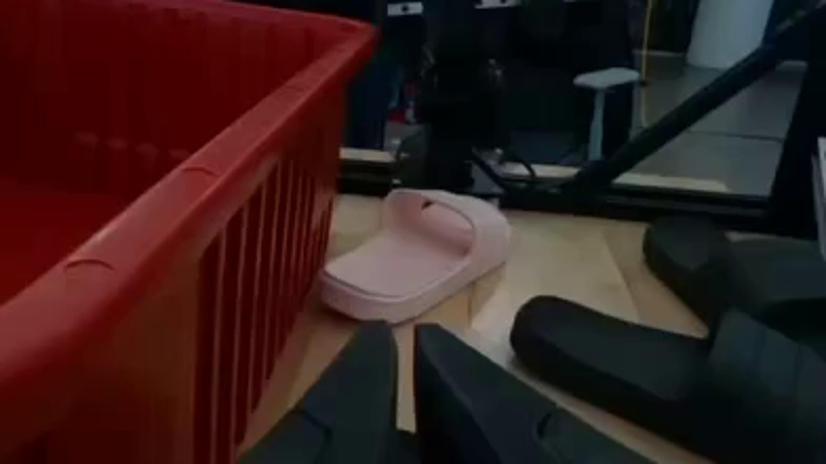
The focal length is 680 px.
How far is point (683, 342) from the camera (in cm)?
44.7
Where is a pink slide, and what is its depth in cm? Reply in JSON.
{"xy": [437, 245], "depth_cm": 59.6}
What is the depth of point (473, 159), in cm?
72.8
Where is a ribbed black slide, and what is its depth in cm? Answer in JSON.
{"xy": [732, 393], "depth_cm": 37.3}
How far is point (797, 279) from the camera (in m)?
0.510
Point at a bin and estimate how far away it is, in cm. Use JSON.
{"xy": [3, 161], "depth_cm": 63.7}
